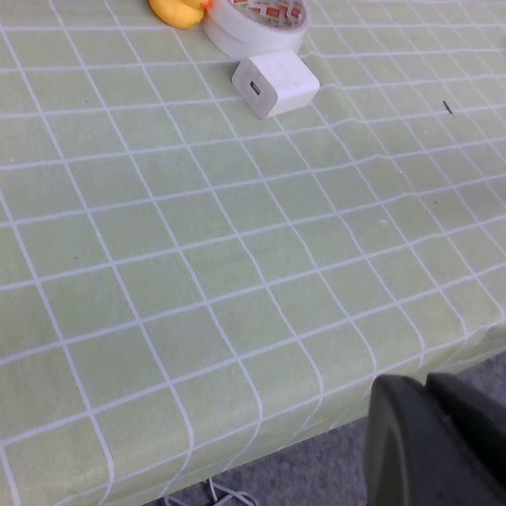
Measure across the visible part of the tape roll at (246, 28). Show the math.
Real span ~ 8.5 cm
Opposite edges: (203, 30), (306, 30)
Span in pixels = 306 - 203 = 103 px
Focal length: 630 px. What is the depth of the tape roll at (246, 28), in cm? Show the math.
Depth = focal length * real span / span in pixels = 630 * 8.5 / 103 = 52.0 cm
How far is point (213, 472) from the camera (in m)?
0.39
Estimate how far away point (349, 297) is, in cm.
43.3
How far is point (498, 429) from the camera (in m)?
0.09
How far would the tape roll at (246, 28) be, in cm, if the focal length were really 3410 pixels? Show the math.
Depth = focal length * real span / span in pixels = 3410 * 8.5 / 103 = 281.4 cm
